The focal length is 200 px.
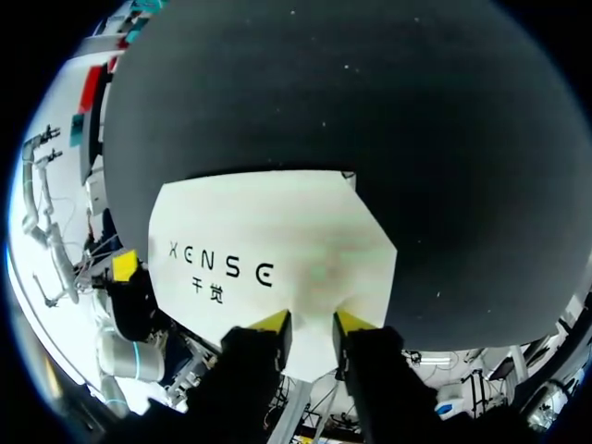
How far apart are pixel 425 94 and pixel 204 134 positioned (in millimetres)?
211

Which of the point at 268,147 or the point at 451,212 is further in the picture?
the point at 268,147

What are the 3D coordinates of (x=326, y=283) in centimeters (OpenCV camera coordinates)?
(0.9, 2.6, 10.7)

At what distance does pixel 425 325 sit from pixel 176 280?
0.863ft

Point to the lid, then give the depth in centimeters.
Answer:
(268, 231), 11.7 centimeters

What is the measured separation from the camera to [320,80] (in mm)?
115

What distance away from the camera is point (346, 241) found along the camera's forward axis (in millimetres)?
103

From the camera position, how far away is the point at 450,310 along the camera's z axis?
6.04 inches

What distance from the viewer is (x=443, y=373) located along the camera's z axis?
1.171m

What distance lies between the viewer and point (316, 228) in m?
0.108

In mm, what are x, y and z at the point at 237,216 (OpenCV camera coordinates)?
(-49, -14, 125)

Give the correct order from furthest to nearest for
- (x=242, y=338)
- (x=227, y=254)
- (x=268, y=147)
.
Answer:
(x=268, y=147), (x=227, y=254), (x=242, y=338)

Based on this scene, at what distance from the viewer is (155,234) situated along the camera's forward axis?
165 millimetres

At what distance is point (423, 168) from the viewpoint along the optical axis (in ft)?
0.391

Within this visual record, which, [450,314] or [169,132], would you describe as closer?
[450,314]

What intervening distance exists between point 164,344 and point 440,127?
2.973 metres

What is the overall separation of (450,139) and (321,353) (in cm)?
17.7

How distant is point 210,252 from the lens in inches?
5.27
